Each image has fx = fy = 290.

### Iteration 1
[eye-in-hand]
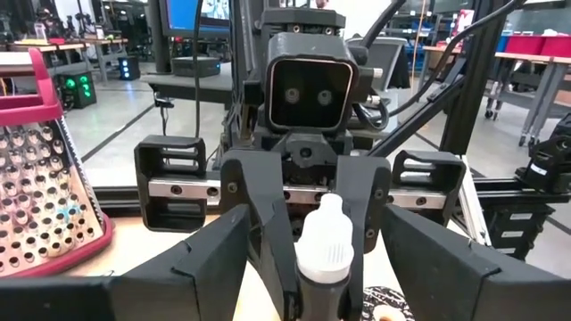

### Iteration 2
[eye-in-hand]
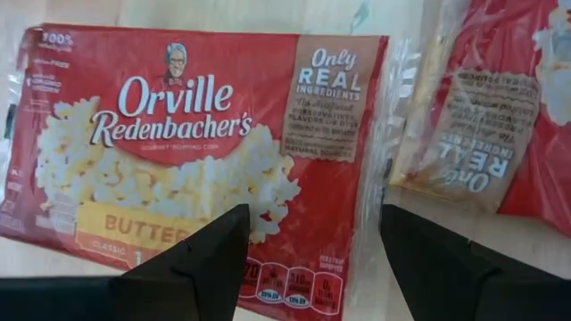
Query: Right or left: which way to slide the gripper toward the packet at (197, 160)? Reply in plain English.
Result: Easy: left.
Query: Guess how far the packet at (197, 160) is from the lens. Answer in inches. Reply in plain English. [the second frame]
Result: I'd estimate 4.2 inches.
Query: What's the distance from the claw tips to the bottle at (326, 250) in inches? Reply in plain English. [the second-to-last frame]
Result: roughly 0.9 inches
